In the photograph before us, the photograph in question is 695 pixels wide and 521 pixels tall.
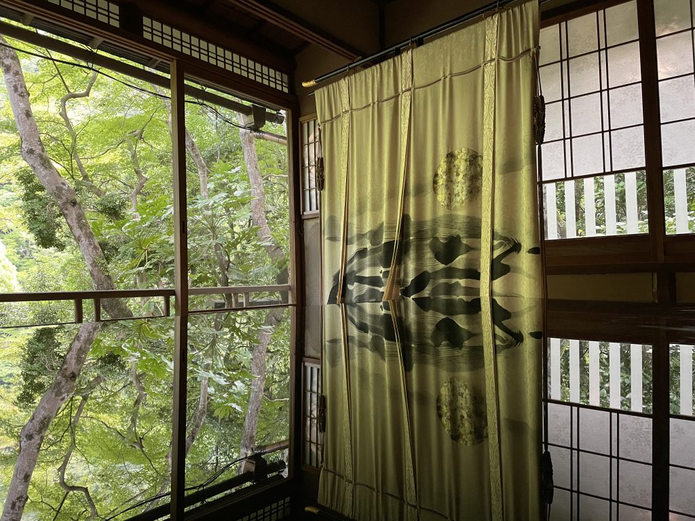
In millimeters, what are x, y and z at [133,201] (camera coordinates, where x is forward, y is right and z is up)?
(7039, -3308, 907)

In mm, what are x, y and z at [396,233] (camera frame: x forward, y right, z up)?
(3377, 365, 204)

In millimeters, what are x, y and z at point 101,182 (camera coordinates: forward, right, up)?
(6793, -3668, 1159)

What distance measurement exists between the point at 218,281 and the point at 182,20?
176 inches

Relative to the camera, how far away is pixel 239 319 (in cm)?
264

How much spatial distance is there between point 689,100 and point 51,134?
718 cm

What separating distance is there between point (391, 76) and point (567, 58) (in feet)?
4.08

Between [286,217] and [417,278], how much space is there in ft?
17.6

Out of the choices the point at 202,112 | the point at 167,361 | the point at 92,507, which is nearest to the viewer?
the point at 92,507

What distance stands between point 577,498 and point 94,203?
24.1 feet

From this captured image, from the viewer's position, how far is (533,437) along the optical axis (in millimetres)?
646

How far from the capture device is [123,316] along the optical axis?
689 cm

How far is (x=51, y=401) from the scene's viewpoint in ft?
2.67

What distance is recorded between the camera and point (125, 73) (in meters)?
3.69

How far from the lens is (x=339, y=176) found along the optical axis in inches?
152

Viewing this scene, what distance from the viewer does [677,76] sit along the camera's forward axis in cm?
279

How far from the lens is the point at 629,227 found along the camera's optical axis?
10.7 ft

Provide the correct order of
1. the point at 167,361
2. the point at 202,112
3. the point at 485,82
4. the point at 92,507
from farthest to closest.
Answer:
the point at 202,112
the point at 485,82
the point at 167,361
the point at 92,507

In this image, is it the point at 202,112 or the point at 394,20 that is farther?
the point at 202,112

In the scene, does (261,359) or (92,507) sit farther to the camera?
(261,359)

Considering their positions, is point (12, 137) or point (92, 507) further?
point (12, 137)

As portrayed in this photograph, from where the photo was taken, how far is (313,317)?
2104 millimetres

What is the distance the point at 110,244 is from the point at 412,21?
204 inches
